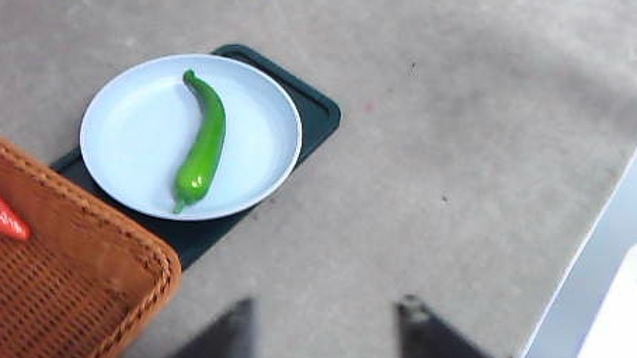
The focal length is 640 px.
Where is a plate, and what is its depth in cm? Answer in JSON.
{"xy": [141, 124], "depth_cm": 62.5}
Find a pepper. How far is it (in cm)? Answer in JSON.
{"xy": [197, 173], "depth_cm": 56.9}
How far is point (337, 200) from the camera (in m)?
0.598
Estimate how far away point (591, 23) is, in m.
0.798
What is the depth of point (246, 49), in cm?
70.0
